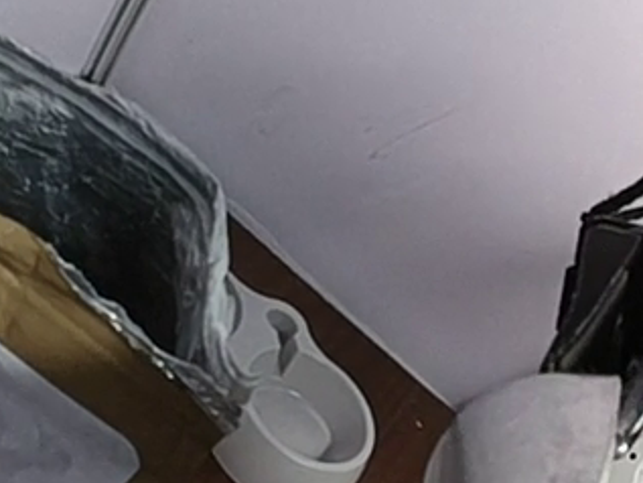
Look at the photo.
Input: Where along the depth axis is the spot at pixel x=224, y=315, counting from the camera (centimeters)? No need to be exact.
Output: 18 centimeters
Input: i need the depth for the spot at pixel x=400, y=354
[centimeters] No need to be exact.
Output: 86 centimeters
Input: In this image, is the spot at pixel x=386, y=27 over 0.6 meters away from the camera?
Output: Yes
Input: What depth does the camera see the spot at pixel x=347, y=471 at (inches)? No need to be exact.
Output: 21 inches
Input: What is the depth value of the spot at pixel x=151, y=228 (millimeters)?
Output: 250 millimeters
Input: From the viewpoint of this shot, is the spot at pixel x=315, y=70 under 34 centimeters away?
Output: No
